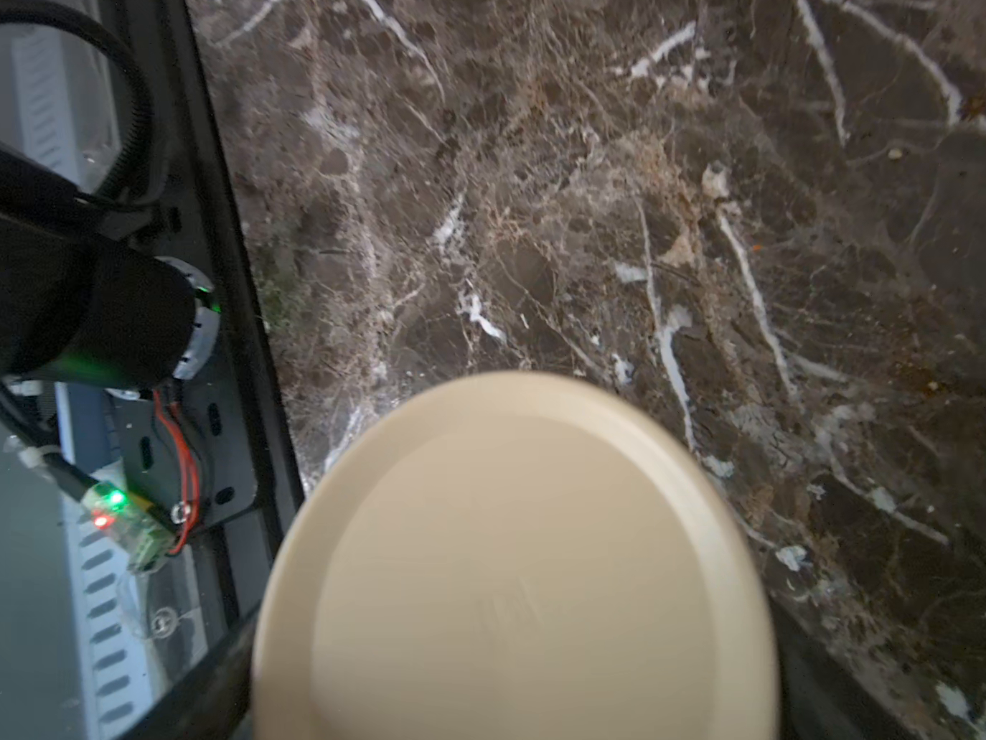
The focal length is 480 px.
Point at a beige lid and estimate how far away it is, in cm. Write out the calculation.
Position in the image: (513, 608)
Edge pixels: (272, 572), (756, 572)
Span in the image = 756 - 272 = 484 px
Real span ~ 7.6 cm
Depth = focal length * real span / span in the image = 480 * 7.6 / 484 = 7.5 cm
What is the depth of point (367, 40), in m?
0.280
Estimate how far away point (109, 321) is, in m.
0.199
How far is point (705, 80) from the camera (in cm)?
23.3
